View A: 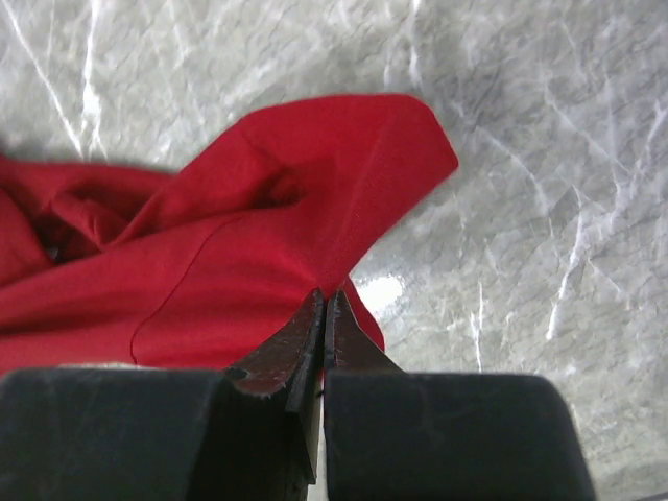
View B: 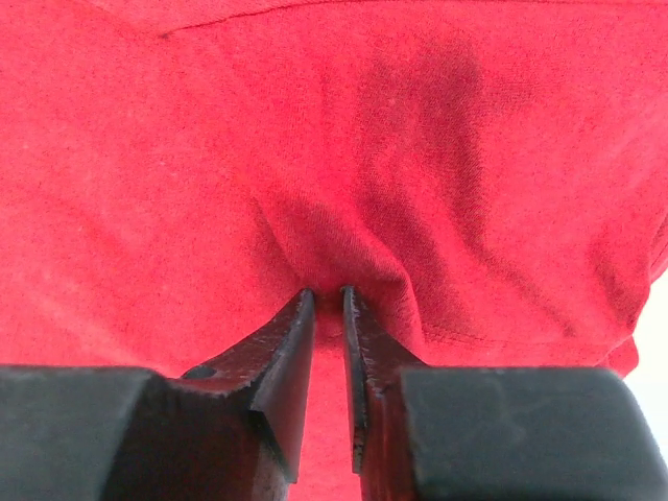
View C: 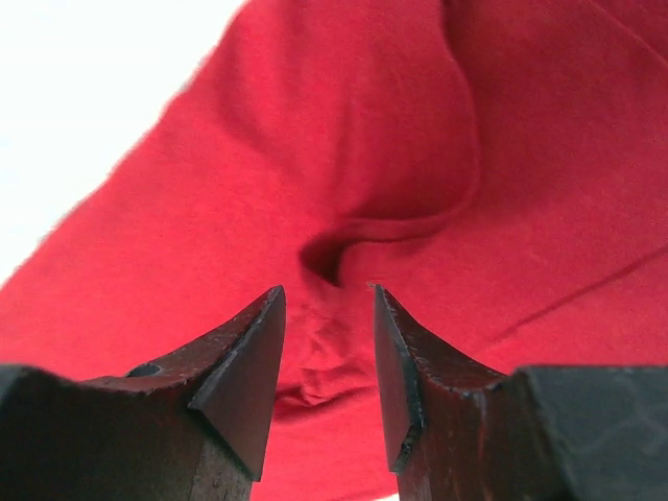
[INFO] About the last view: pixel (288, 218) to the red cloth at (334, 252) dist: 2.7 cm
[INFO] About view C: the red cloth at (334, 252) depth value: 19.5 cm
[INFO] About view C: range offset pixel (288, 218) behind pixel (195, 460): 12.7 cm
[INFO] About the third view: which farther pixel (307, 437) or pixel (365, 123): pixel (307, 437)
